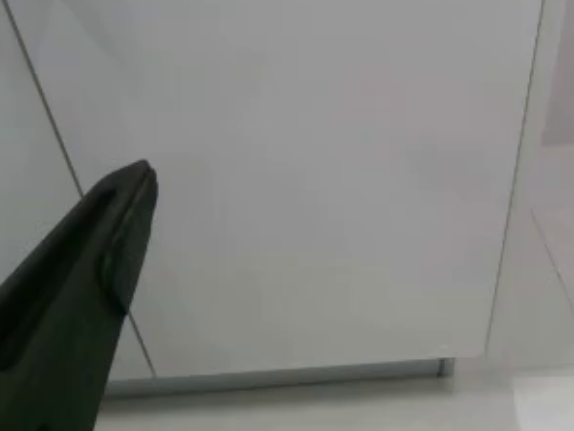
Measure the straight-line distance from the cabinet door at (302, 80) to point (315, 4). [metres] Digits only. 0.062
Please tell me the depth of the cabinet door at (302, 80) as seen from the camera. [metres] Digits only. 0.484
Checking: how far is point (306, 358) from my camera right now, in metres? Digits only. 0.725
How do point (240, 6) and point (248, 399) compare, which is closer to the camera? point (240, 6)
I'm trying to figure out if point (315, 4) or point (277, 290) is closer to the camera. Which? point (315, 4)
